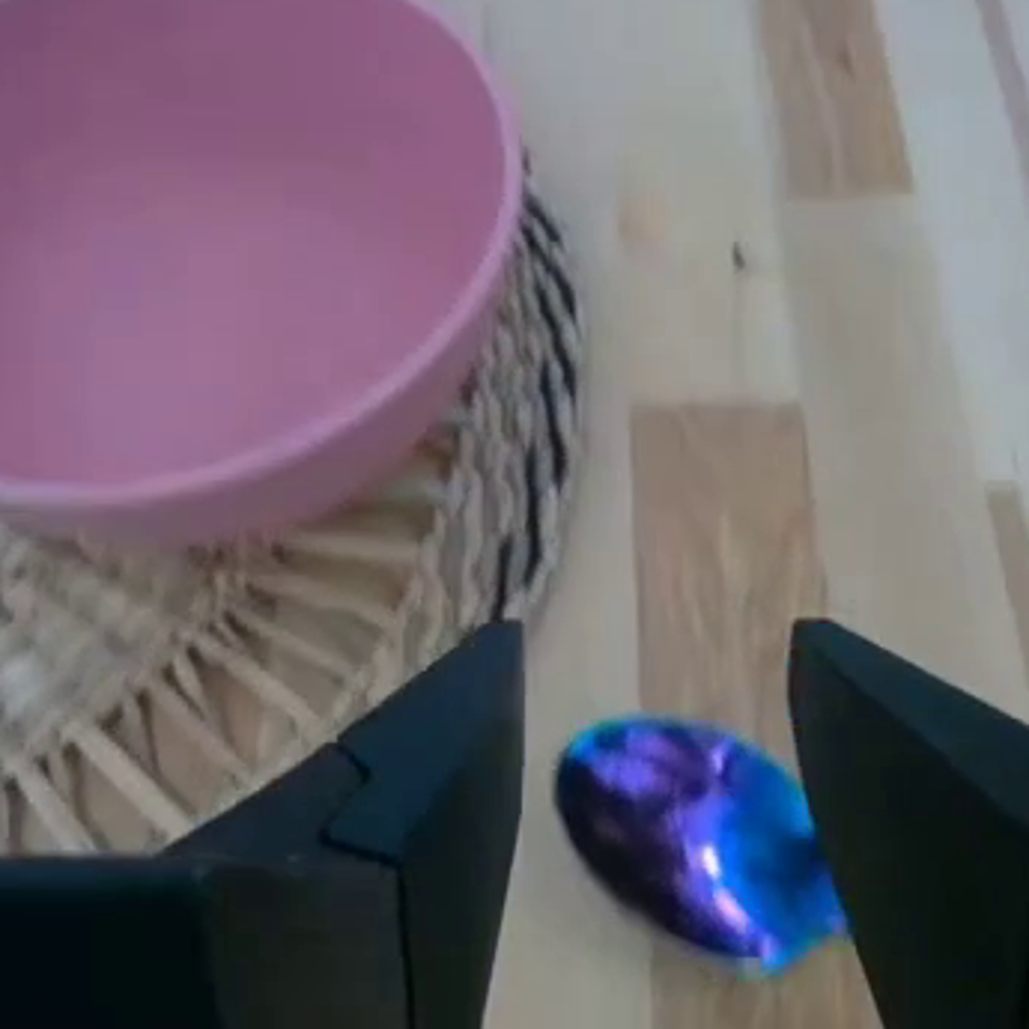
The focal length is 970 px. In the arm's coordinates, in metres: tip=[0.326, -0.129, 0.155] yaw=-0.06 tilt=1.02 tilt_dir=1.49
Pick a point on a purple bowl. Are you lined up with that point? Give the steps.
Purple bowl: pixel (699, 836)
Going straight down, the gripper lands at: (615, 912)
Gap right in the picture ≈ 0.016 m
Gap up in the picture ≈ 0.012 m
Picture right, in the arm's axes = (cos(yaw), sin(yaw)) = (cos(-0.06), sin(-0.06)) = (0.998, -0.060)
Picture up, in the arm's axes = (-sin(yaw), cos(yaw)) = (0.060, 0.998)
Move = gap right × picture right + gap up × picture up = 0.016 × (0.998, -0.060) + 0.012 × (0.060, 0.998) = (0.017, 0.011) m
Target = tip + move = (0.326, -0.129) + (0.017, 0.011) = (0.343, -0.118) m
Distance to move = √(0.017² + 0.011²) = 0.02025 m
Lined up (within 0.02 m)? 0.02025 ≥ 0.02, so no
